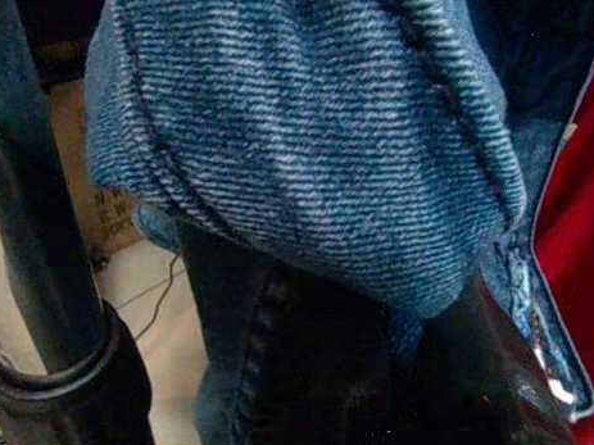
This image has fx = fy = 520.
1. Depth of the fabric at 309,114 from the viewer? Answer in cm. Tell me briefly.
From the lens, the fabric at 309,114 is about 5.6 cm away.
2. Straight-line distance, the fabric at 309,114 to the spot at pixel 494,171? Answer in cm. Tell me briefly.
The 3D distance between the fabric at 309,114 and the spot at pixel 494,171 comes to 2.1 cm.
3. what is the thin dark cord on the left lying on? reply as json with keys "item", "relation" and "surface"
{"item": "thin dark cord", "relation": "on", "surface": "pale floor"}
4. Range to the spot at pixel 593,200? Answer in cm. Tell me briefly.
The spot at pixel 593,200 appears at a camera distance of 44.8 cm.
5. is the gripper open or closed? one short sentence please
i can't tell whether the gripper is open or closed, since its jaws can't be made out clearly here.
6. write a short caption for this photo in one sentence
a close-up of blue denim with dark stitched seams, with a black pole on the left and some red at the right edge.
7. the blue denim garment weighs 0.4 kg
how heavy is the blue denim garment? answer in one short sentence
the blue denim garment weighs 0.4 kg.
